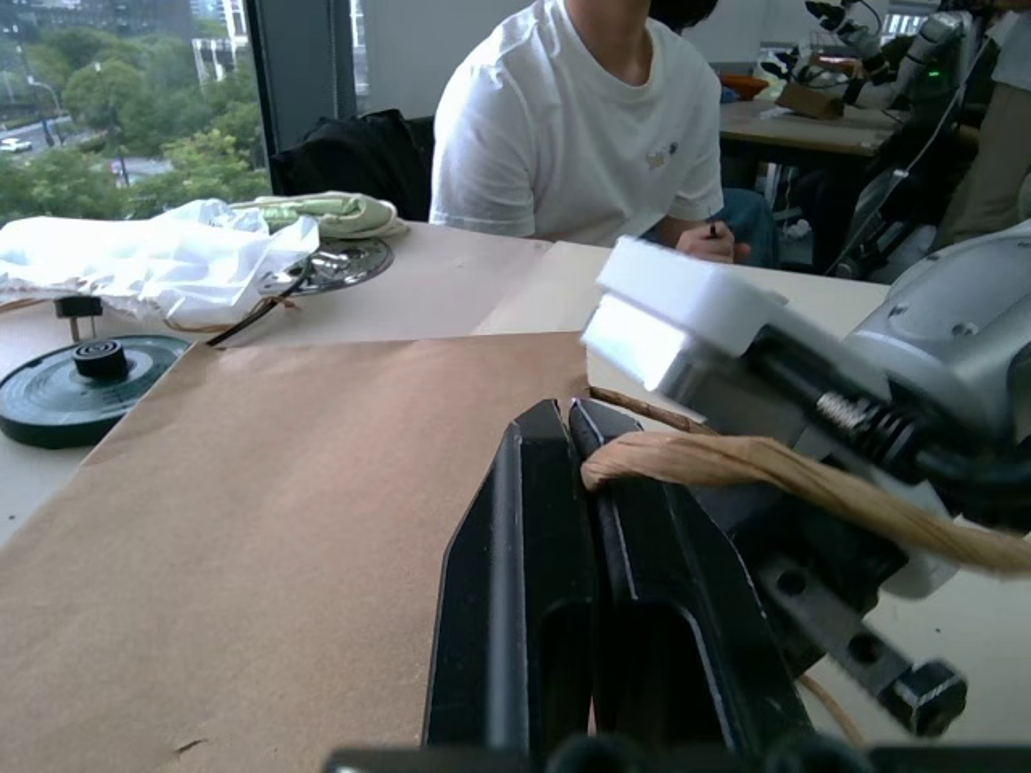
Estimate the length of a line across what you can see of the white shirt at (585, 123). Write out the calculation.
Actual size: about 39.2 cm
Edge pixels: (440, 107), (717, 138)
Size in pixels = sqrt((717 - 440)^2 + (138 - 107)^2) = 279 px
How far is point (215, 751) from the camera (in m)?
0.124
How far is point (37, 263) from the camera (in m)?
0.469
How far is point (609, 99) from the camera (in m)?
0.808
